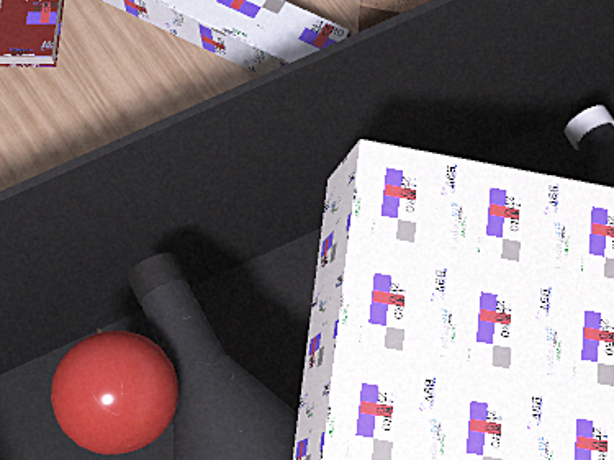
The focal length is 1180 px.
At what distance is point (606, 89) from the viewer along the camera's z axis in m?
0.853

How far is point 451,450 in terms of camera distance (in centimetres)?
53.0

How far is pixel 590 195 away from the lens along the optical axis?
57.8 cm

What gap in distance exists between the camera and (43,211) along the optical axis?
24.84 inches

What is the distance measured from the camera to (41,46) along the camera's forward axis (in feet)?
2.889

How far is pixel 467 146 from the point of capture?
0.825 metres

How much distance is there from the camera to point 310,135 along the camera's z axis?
700 millimetres

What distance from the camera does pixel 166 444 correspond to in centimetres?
76.7
